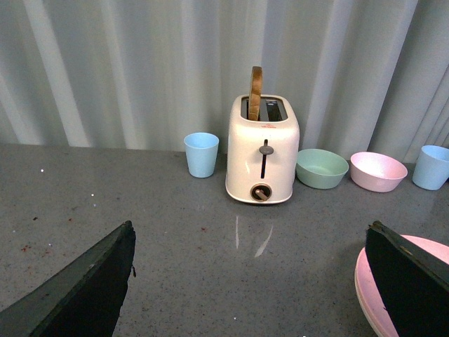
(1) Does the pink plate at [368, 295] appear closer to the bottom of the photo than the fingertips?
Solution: yes
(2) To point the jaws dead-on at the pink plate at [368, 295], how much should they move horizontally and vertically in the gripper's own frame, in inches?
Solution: right: 7.5, down: 10.5
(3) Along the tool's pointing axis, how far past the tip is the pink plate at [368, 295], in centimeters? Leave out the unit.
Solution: 16.7
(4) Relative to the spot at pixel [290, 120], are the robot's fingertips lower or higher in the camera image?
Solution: lower
